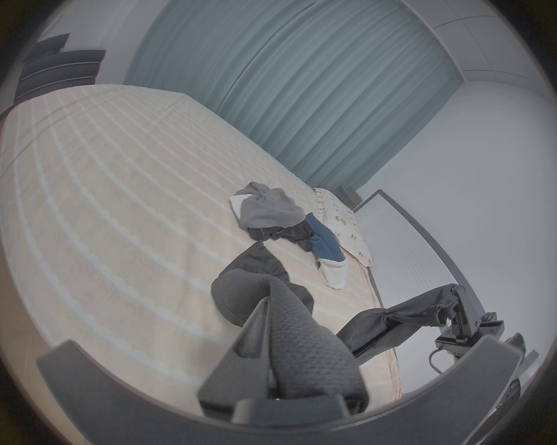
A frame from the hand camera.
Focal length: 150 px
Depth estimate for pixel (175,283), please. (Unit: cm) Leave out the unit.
21.8
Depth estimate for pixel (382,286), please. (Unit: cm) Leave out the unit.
70.4
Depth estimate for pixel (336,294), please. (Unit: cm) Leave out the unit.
49.9
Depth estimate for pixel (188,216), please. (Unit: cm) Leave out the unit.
32.0
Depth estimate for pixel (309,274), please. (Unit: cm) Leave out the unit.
48.0
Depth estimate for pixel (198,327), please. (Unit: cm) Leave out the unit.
19.6
